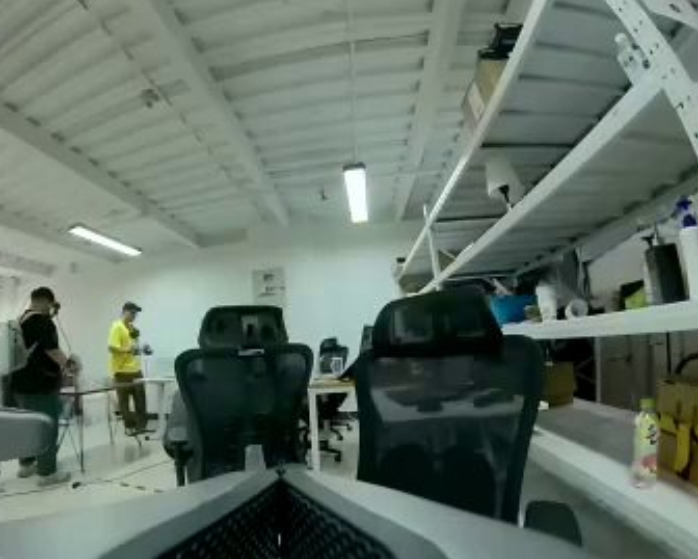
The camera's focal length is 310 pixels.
**Question:** Distance, the surface at (489,123) to the surface at (171,258)? Roughly is fine. Tell me briefly.
**Answer:** About 424 centimeters apart.

**Question:** Estimate, in the real 3D scene, the distance from the surface at (472,248) to the surface at (160,335). Roughly is fine. Tell me briefly.
**Answer:** Best guess: 396 centimeters.

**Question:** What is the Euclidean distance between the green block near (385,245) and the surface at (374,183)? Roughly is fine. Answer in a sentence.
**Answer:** No green block in view, so I can't say.

